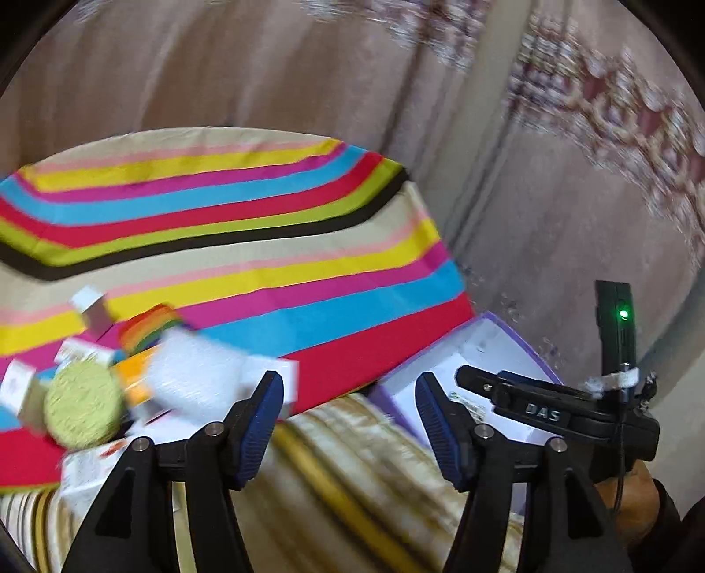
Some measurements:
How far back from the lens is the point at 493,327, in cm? Around 45.5 cm.
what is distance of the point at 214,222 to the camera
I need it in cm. I'd say 44.4 cm.
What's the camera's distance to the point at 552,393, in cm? It's about 12.0 cm away.
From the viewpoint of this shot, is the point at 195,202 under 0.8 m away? yes
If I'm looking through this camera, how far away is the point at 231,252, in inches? I'd say 15.2 in.
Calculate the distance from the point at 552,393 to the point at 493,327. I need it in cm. About 36.8 cm, straight-line.
